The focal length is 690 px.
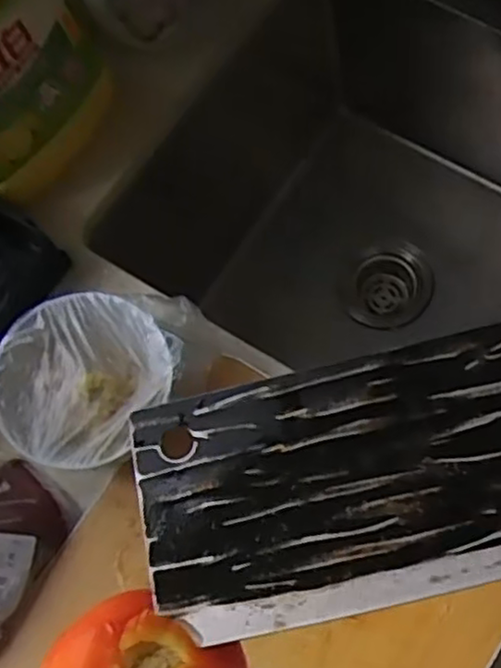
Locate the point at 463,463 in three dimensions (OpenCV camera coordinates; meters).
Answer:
(0.073, 0.044, 0.223)

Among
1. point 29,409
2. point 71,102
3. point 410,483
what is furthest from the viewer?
point 71,102

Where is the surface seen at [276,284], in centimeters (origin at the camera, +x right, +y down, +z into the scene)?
(3.7, -5.3, 82.6)

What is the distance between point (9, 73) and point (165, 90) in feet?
0.485

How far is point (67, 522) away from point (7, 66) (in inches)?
12.57

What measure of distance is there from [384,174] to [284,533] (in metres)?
0.740

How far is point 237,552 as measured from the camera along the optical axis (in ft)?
0.748

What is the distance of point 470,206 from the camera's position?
2.734ft

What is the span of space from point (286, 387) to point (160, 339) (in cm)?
26.2

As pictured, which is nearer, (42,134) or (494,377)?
(494,377)

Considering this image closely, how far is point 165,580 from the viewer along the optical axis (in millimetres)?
230

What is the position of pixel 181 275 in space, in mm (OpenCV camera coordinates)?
(-94, -80, 1111)

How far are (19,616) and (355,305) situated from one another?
0.461 meters

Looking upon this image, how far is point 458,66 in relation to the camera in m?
0.765

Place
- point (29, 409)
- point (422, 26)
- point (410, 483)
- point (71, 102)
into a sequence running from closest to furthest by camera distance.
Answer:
point (410, 483)
point (29, 409)
point (71, 102)
point (422, 26)

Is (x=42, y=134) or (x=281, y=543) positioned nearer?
(x=281, y=543)

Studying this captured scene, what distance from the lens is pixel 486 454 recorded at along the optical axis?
0.730ft

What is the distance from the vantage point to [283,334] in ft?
2.763

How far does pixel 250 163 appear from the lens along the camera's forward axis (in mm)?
1032

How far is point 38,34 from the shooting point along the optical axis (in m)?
0.553

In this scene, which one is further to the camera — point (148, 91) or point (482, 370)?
point (148, 91)

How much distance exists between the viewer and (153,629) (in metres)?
0.222

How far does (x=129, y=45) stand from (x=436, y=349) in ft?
1.693
